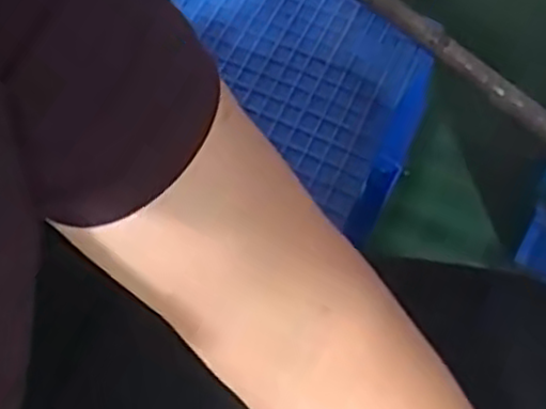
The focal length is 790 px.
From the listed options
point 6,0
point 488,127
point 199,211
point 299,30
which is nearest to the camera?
point 6,0

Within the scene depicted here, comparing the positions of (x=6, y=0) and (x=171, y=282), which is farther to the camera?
(x=171, y=282)

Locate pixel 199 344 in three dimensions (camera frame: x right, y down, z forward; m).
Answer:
(-0.028, 0.052, 0.306)

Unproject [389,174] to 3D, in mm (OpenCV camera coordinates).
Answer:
(137, -36, 923)

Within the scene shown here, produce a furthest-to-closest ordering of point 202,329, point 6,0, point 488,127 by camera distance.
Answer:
point 488,127, point 202,329, point 6,0

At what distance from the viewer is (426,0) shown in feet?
3.675

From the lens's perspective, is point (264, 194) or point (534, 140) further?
point (534, 140)

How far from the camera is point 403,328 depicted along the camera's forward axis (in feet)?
1.057

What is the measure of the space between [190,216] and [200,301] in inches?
1.56

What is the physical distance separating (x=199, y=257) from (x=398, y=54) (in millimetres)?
609

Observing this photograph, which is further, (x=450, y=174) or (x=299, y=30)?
(x=450, y=174)

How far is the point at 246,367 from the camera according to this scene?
32.1 centimetres

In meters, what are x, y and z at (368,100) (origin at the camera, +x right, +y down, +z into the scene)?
(0.096, -0.105, 0.786)

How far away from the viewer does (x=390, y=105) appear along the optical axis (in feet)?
2.854

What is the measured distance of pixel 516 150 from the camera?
0.924m

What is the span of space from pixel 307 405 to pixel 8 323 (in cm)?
12.2

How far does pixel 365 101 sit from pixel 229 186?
0.538 meters

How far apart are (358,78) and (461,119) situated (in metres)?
0.214

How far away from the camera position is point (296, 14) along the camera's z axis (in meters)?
0.855

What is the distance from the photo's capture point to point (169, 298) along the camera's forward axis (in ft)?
0.930

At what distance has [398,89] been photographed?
2.800 feet

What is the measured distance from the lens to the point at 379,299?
320 millimetres

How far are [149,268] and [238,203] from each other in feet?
0.123
